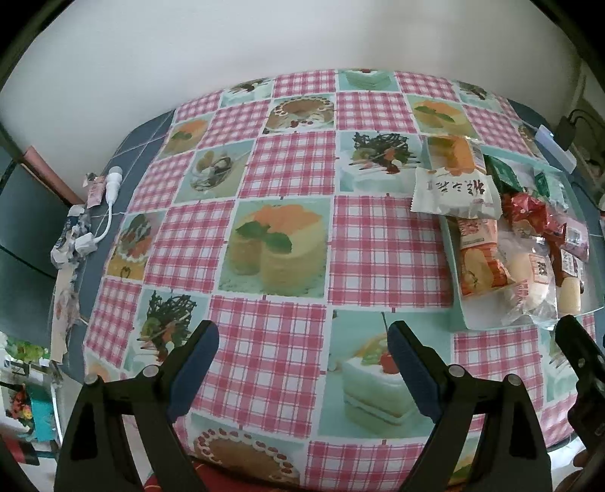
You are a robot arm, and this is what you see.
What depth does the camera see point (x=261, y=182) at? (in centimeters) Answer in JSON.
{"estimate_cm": 29}
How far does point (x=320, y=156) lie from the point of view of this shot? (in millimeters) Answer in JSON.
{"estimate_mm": 287}
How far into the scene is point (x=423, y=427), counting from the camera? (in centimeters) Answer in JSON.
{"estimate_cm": 14}
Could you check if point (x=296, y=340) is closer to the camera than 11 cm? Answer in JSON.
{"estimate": false}
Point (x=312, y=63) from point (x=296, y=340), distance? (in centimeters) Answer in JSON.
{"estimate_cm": 54}
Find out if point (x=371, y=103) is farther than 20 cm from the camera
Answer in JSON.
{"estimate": true}
